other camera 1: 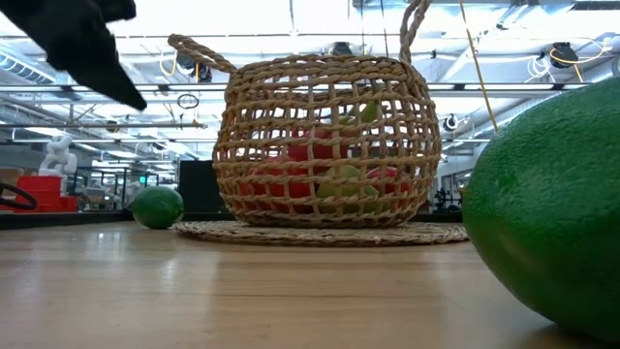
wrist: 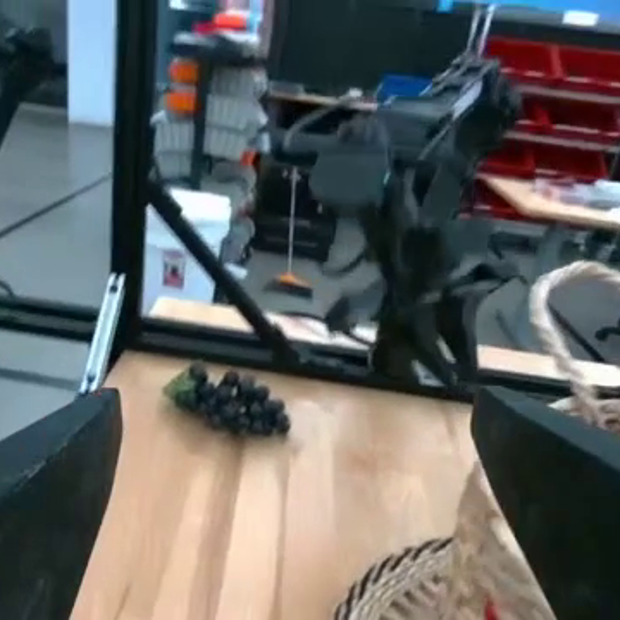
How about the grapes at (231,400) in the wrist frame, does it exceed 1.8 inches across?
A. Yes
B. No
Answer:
A
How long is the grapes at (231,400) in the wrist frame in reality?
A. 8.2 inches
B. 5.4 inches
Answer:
B
